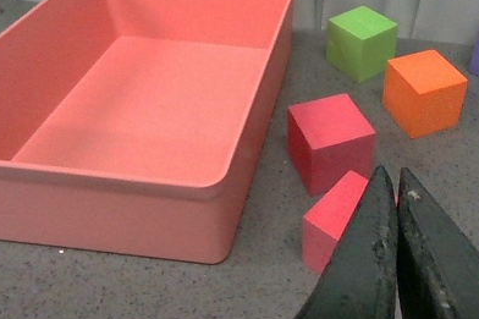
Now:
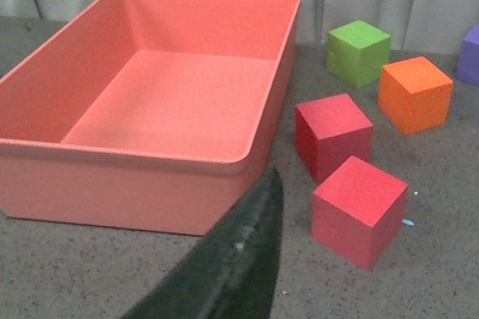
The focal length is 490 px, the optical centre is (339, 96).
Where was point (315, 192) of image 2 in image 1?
[306, 216]
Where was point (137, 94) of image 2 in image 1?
[115, 88]
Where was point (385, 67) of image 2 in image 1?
[391, 62]
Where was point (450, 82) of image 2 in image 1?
[463, 80]
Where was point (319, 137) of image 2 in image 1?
[313, 147]
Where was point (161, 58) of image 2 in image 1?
[145, 45]
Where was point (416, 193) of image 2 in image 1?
hidden
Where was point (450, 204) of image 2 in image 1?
[462, 223]
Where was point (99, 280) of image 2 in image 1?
[55, 314]
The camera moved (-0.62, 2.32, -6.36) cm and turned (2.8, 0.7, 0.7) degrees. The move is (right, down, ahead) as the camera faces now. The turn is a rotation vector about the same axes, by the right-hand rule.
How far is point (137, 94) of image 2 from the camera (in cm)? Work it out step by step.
Match in image 1: (115, 88)
Lens distortion: small
Without the rotation = (115, 88) rotated by (-2.8, -0.7, -0.7) degrees = (108, 115)
Parallax in x = 108 - 137 = -29 px
Pixels from centre = 108 - 339 = -231 px
Depth = (focal length * move right - pixels from centre * move ahead) / parallax = (490 * (-0.62) - (-231) * (-6.36)) / (-29) = (-303.8 - 1469.16) / (-29) = -1772.96 / (-29) = 61.1 cm
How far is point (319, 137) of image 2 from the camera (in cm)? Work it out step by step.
Match in image 1: (313, 147)
Lens distortion: small
Without the rotation = (313, 147) rotated by (-2.8, -0.7, -0.7) degrees = (308, 172)
Parallax in y = 172 - 137 = 35 px
Pixels from centre = 172 - 96 = 76 px
Depth = (focal length * move down - pixels from centre * move ahead) / parallax = (490 * 2.32 - 76 * (-6.36)) / 35 = (1136.8 - (-483.36)) / 35 = 1620.16 / 35 = 46.3 cm
